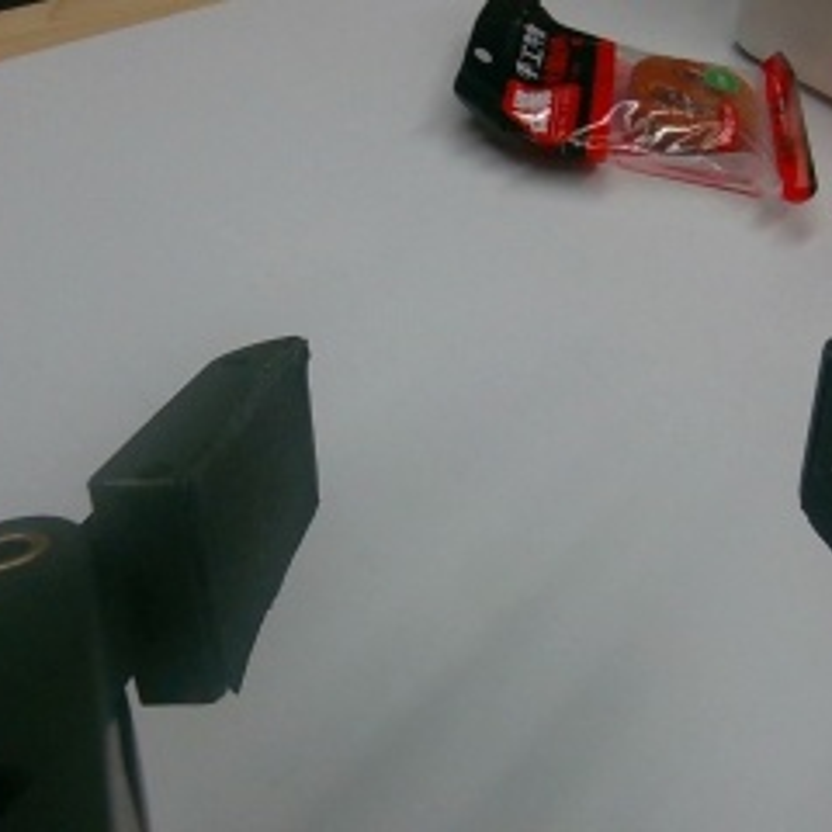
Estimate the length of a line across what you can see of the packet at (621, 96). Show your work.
True span ≈ 14.7 cm
Endpoints: (467, 61), (805, 138)
Span in pixels = sqrt((805 - 467)^2 + (138 - 61)^2) = 347 px
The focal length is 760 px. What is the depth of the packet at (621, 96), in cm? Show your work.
Distance = focal length * true span / span in pixels = 760 * 14.7 / 347 = 32.2 cm
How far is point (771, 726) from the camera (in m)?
0.186
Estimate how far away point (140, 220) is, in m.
0.258
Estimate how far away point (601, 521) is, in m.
0.213
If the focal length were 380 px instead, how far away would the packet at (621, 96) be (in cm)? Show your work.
Distance = focal length * true span / span in pixels = 380 * 14.7 / 347 = 16.1 cm
